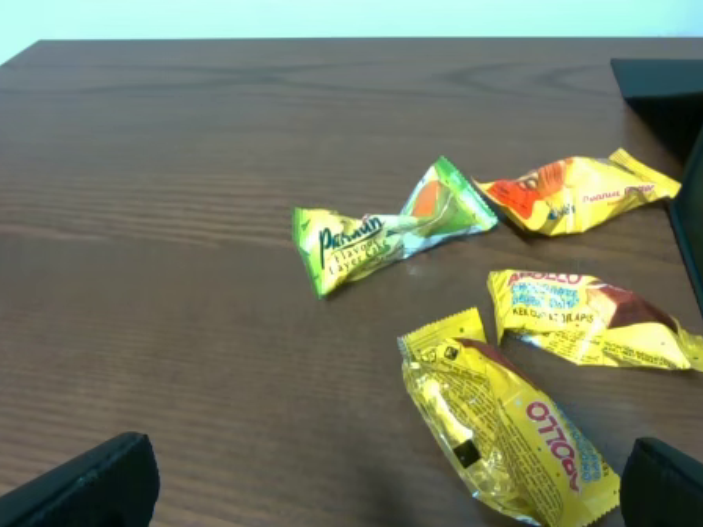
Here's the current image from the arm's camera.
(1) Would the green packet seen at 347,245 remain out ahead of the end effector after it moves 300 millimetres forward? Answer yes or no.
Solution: No.
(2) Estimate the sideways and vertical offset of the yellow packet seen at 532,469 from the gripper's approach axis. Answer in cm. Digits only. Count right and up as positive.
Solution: [5.9, -8.1]
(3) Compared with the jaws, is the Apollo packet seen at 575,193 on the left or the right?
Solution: right
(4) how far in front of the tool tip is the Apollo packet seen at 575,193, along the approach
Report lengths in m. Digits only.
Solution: 0.233
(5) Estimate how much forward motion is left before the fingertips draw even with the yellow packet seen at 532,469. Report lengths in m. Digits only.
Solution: 0.076
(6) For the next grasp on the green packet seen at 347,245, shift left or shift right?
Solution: left
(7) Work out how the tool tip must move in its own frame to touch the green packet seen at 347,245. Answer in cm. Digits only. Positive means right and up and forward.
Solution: [-2.1, -3.7, 20.2]
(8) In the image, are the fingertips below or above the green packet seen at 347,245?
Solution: Below.
